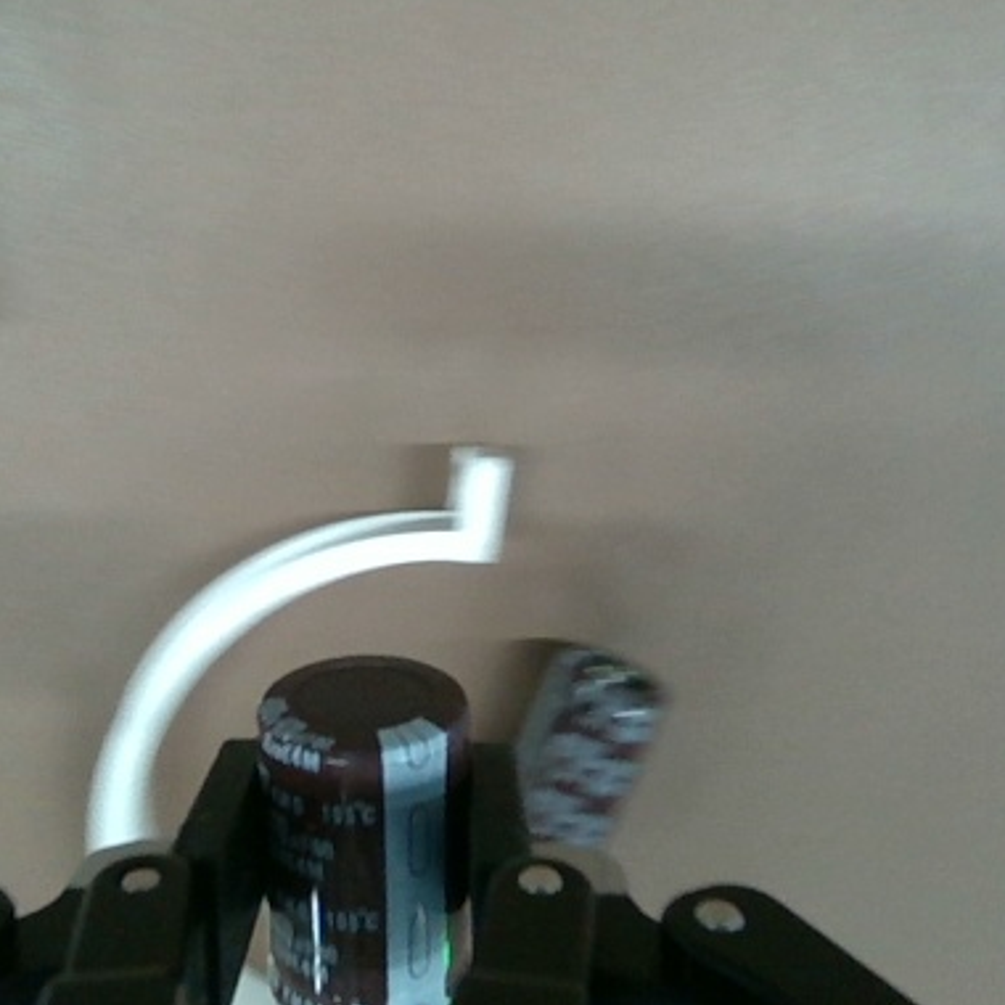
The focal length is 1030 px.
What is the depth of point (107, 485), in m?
0.26
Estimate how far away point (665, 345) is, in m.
0.27
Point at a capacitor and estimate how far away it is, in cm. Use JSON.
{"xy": [593, 715], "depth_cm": 25.7}
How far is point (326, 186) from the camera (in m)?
0.25
